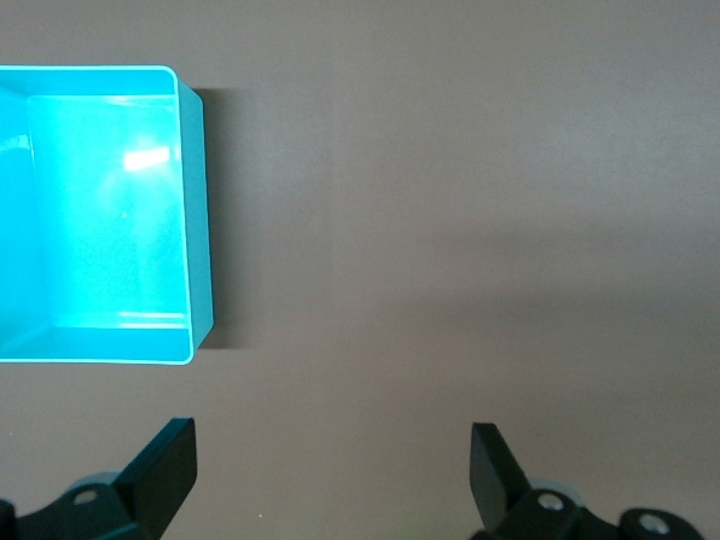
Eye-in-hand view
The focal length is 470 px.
How far off is the surface at (308, 77) from whoever took this picture?
Options: 0.570 metres | 0.333 metres | 1.662 metres | 0.973 metres

0.570 metres

Is the gap between the camera and the surface at (540, 201) smaller than 0.4 metres?
Options: Yes | No

No

What's the depth of the surface at (474, 236) in this frame?
Options: 0.311 metres | 0.599 metres | 1.154 metres

0.599 metres

As seen in the photo, which lies farther from the camera: the surface at (83, 312) or the surface at (662, 530)?
Options: the surface at (662, 530) | the surface at (83, 312)

the surface at (83, 312)

Determine the distance from the surface at (308, 77) to the surface at (474, 236).
Options: 0.592 metres | 1.232 metres | 0.284 metres

0.284 metres

What distance is the surface at (112, 301) from the camera at?
Options: 0.626 metres | 0.176 metres | 0.093 metres | 0.332 metres

0.626 metres

